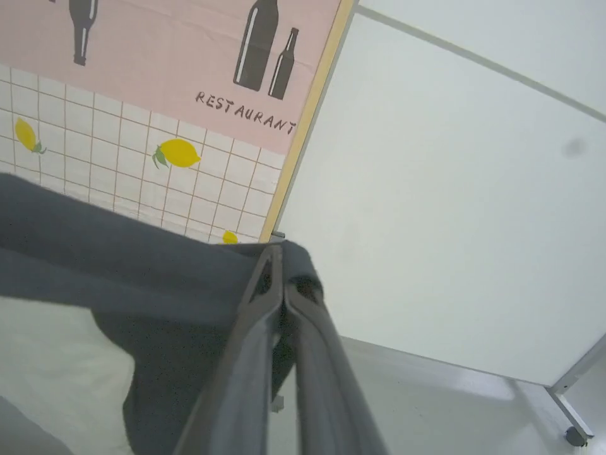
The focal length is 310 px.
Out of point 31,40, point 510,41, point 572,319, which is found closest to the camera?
point 31,40

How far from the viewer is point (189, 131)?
532mm

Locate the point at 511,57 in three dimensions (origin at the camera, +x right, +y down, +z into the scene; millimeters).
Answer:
(418, -341, 648)

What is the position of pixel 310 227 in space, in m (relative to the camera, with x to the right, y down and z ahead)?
(0.021, 0.002, 0.814)

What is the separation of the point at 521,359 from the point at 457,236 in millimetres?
570

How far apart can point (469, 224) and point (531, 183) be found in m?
0.167

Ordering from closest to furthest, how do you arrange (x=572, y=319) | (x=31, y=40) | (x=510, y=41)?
(x=31, y=40) → (x=510, y=41) → (x=572, y=319)

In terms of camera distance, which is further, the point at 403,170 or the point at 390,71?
the point at 403,170

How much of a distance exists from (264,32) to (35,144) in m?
0.463

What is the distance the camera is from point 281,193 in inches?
23.43

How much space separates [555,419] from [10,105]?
1.800m

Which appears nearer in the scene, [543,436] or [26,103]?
[26,103]

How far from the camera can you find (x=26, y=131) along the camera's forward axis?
509mm

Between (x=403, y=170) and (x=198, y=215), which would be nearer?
(x=198, y=215)

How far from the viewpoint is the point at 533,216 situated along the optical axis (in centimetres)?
83.7

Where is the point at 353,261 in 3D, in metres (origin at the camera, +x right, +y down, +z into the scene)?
(0.137, 0.095, 0.869)

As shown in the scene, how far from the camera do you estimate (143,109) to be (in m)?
0.510

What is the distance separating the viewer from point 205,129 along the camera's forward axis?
1.748 feet

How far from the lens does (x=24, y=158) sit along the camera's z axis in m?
0.529

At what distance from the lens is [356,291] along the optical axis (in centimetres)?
91.4

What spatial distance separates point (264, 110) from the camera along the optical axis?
52.6cm

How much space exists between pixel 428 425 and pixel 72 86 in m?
1.214

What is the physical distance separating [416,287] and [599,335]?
66.6 cm
